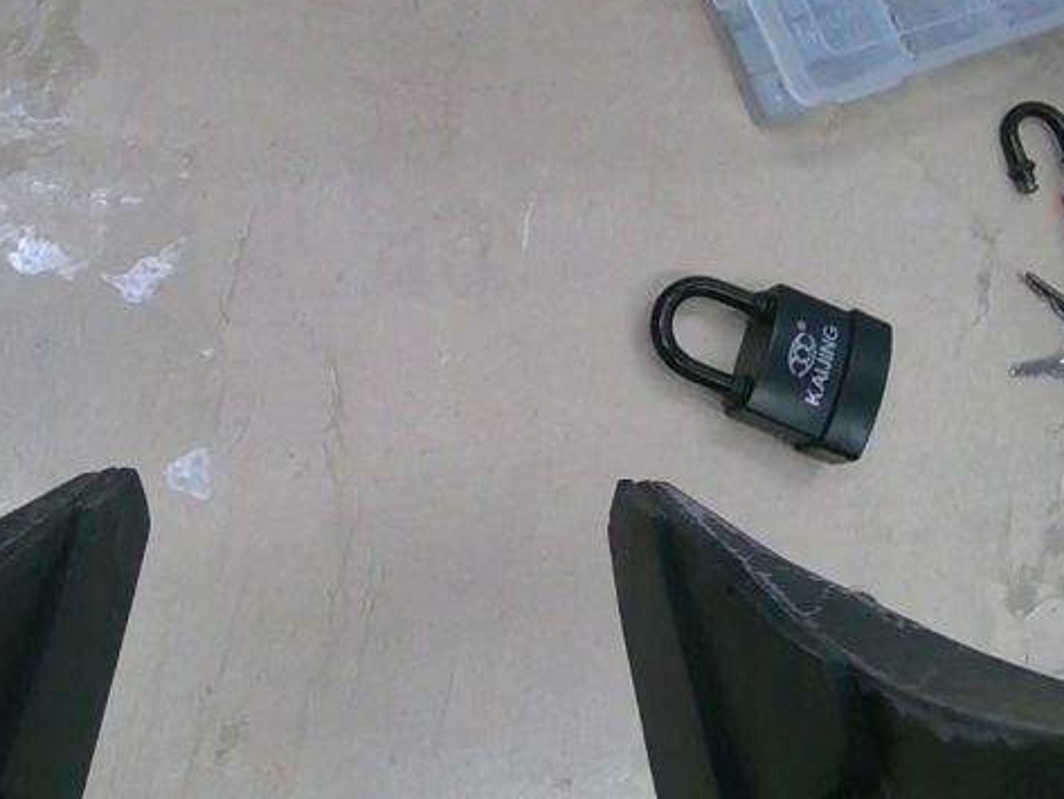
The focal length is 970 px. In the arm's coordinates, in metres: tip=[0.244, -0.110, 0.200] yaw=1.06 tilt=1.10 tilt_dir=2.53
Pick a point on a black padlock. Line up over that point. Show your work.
Black padlock: at (806, 381)
Spot straight below the gripper: (289, 542)
Gap right in the image: about 0.183 m
Gap up in the image: about 0.059 m
Image right, in the arm's axes = (cos(yaw), sin(yaw)) = (cos(1.06), sin(1.06)) = (0.489, 0.872)
Image up, in the arm's axes = (-sin(yaw), cos(yaw)) = (-0.872, 0.489)
Move = gap right * image right + gap up * image up = 0.183 * (0.489, 0.872) + 0.059 * (-0.872, 0.489) = (0.038, 0.188) m
New position = tip + move = (0.244, -0.110) + (0.038, 0.188) = (0.282, 0.078) m
Length of the move = sqrt(0.038^2 + 0.188^2) = 0.192 m
Lined up already (within 0.02 m)? 0.192 >= 0.02, so no
